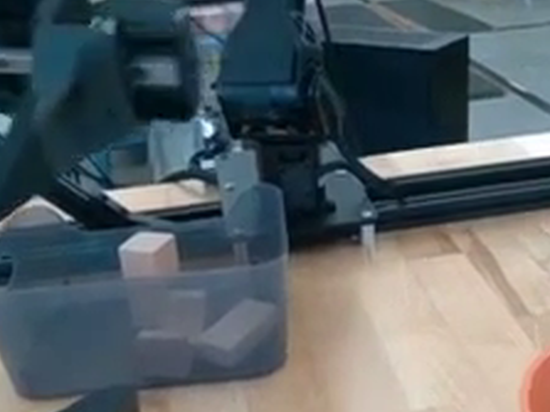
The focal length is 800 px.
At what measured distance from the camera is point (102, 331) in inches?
18.65

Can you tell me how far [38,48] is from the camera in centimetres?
30.7

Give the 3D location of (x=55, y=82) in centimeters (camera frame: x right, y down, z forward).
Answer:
(-8.1, -4.5, 30.1)

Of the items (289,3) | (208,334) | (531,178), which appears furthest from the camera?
(531,178)

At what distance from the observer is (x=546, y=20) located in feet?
15.658

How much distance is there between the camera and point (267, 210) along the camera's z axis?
0.587 m

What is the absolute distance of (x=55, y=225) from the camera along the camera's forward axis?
585mm

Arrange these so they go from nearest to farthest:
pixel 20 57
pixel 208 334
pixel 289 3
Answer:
pixel 20 57, pixel 208 334, pixel 289 3

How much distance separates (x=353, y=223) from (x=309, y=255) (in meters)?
0.047

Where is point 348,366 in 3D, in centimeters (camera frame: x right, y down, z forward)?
(4.7, 10.2, 49.8)

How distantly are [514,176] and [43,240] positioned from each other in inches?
16.36

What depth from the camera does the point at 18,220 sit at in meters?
0.601

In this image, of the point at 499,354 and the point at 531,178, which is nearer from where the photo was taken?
the point at 499,354

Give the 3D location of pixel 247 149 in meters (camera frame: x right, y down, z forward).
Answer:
(-0.021, -0.045, 0.652)

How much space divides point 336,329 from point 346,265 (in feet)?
0.305

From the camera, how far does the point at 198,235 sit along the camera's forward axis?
0.583 m

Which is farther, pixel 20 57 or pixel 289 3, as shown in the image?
pixel 289 3

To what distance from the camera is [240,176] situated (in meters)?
0.656

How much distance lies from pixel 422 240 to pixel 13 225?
319mm

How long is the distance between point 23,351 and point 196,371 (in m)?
0.104

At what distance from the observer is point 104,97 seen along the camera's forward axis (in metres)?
0.320

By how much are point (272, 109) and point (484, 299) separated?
216 millimetres

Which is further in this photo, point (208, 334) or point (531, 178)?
point (531, 178)
